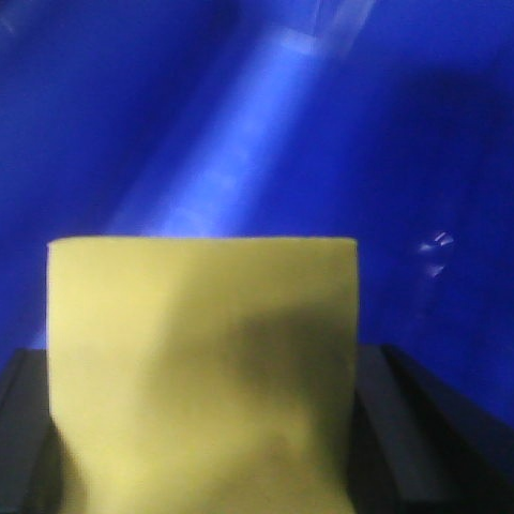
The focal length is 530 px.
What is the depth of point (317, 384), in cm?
9.2
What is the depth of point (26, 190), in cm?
30.2
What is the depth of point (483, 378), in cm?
31.4
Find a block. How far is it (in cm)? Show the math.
Location: (203, 375)
Endpoints: (48, 375), (354, 375)
Size in the image = 354 − 48 = 306 px
Real size ≈ 5.2 cm
Depth = focal length × real size / size in the image = 530 × 5.2 / 306 = 9.0 cm
